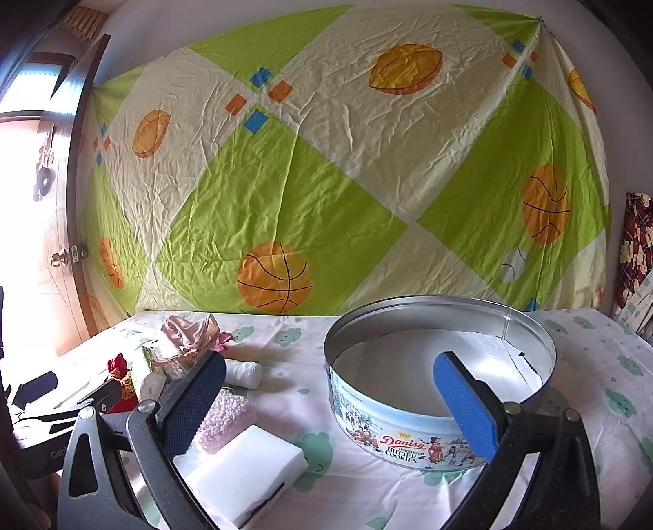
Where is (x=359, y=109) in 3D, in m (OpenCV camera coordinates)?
(0.050, -0.283, 0.343)

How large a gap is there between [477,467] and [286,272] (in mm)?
407

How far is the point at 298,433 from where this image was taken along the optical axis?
0.210 m

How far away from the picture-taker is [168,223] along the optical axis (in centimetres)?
45.1

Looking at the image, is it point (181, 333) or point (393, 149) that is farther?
point (393, 149)

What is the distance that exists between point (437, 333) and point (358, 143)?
1.087 ft

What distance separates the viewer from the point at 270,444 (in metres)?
0.166

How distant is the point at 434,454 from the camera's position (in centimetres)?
14.2

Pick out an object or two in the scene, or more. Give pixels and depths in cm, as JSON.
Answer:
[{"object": "open round Danisa cookie tin", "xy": [408, 432], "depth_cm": 14.7}, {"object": "white sponge", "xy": [245, 469], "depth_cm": 13.9}]

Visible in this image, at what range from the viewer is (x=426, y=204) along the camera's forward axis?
379 millimetres

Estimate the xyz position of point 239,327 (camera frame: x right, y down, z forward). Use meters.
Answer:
(-0.178, 0.093, 0.468)

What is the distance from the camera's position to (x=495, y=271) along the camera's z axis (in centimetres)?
39.9

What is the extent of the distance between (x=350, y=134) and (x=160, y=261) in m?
0.486

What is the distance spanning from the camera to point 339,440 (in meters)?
0.197

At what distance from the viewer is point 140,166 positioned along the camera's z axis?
0.426 m

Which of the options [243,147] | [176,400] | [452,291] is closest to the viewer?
[176,400]

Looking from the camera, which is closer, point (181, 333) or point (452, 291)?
point (181, 333)

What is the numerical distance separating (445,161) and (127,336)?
2.356 ft
